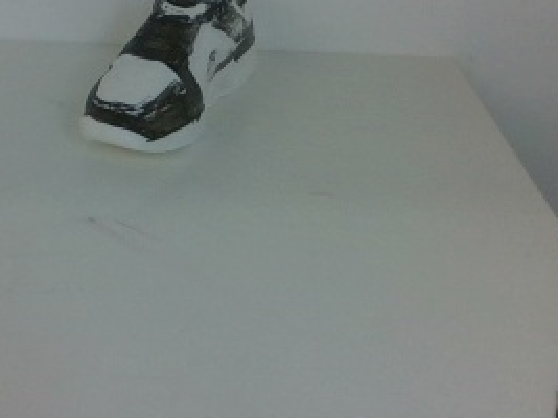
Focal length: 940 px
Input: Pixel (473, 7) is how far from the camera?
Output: around 654 millimetres
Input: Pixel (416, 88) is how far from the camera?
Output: around 622 millimetres
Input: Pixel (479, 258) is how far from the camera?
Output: around 453 millimetres
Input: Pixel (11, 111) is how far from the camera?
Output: around 539 millimetres
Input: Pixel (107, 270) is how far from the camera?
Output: around 413 millimetres
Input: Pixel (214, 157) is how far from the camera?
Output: around 514 millimetres
